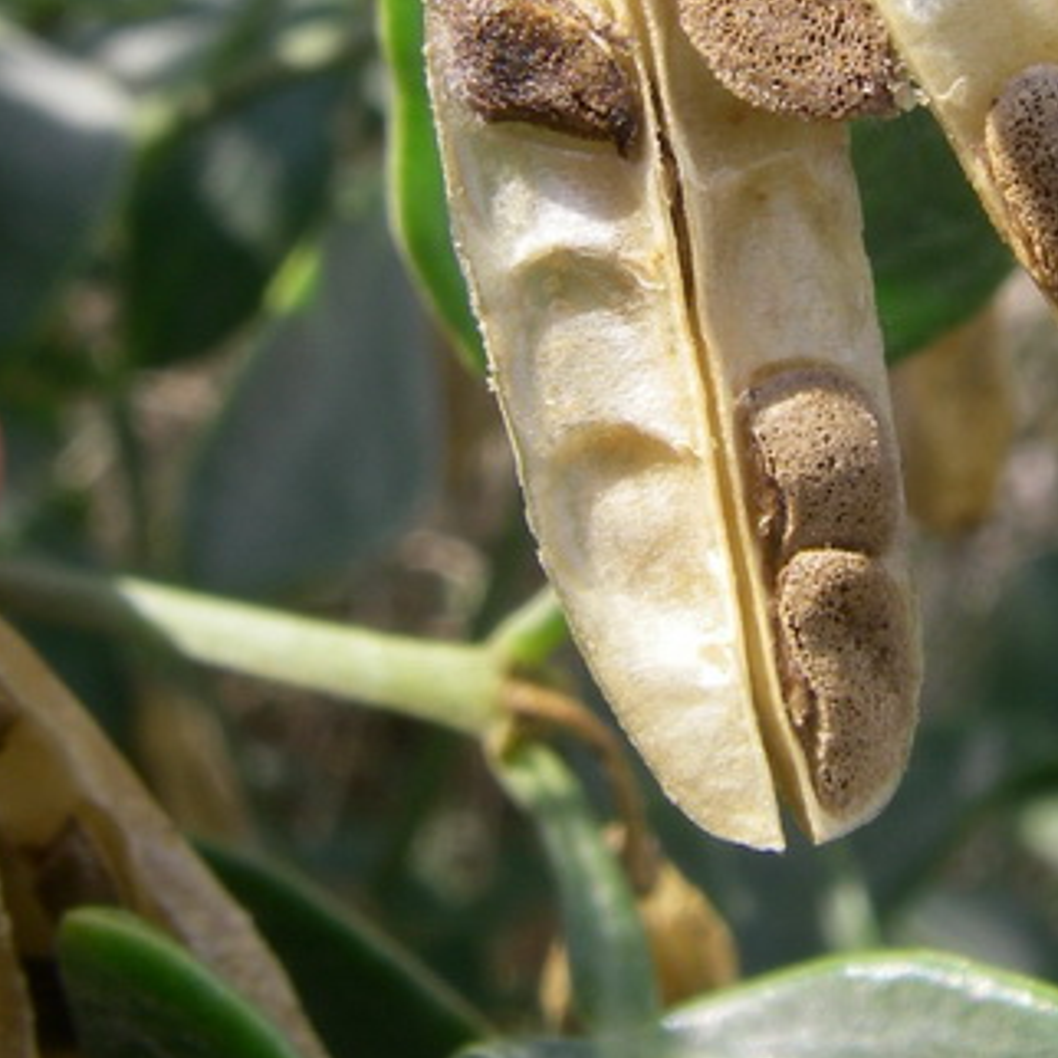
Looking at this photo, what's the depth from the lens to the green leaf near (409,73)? about 9.5 cm
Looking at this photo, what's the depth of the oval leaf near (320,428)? about 12.7 cm
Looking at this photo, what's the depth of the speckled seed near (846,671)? about 8.2 cm
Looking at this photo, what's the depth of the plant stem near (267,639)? about 9.7 cm
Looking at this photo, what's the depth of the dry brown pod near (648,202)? about 8.4 cm
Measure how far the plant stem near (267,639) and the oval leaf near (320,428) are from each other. about 3.1 cm
